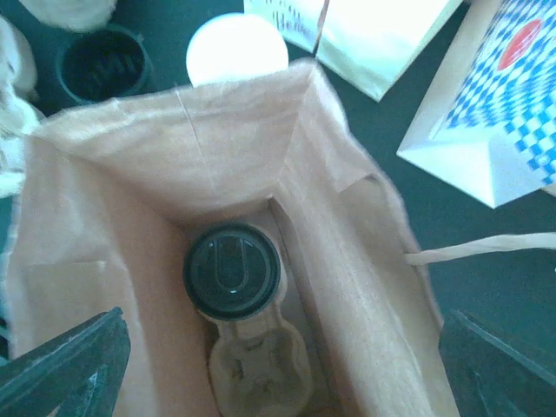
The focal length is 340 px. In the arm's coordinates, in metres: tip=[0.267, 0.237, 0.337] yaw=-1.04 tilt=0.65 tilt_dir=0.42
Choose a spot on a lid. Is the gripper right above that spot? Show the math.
Lid: pixel (232, 262)
Going straight down, the gripper lands at: (262, 292)
Offset right in the picture ≈ -0.027 m
Offset up in the picture ≈ 0.026 m
Picture right, in the arm's axes = (cos(yaw), sin(yaw)) = (cos(-1.04), sin(-1.04)) = (0.506, -0.862)
Picture up, in the arm's axes = (-sin(yaw), cos(yaw)) = (0.862, 0.506)
Move = offset right × picture right + offset up × picture up = -0.027 × (0.506, -0.862) + 0.026 × (0.862, 0.506) = (0.009, 0.036) m
Goal = tip + move = (0.267, 0.237) + (0.009, 0.036) = (0.276, 0.273) m
Length of the move = √(0.009² + 0.036²) = 0.037 m
Lined up (within 0.02 m)? 0.037 ≥ 0.02, so no
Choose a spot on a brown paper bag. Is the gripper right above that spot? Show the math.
Brown paper bag: pixel (128, 174)
Going straight down, the gripper lands at: (262, 292)
Offset right in the picture ≈ -0.084 m
Offset up in the picture ≈ 0.074 m
Picture right, in the arm's axes = (cos(yaw), sin(yaw)) = (cos(-1.04), sin(-1.04)) = (0.506, -0.862)
Picture up, in the arm's axes = (-sin(yaw), cos(yaw)) = (0.862, 0.506)
Move = offset right × picture right + offset up × picture up = -0.084 × (0.506, -0.862) + 0.074 × (0.862, 0.506) = (0.021, 0.110) m
Goal = tip + move = (0.267, 0.237) + (0.021, 0.110) = (0.288, 0.347) m
Length of the move = √(0.021² + 0.110²) = 0.112 m
Lined up (within 0.02 m)? 0.112 ≥ 0.02, so no
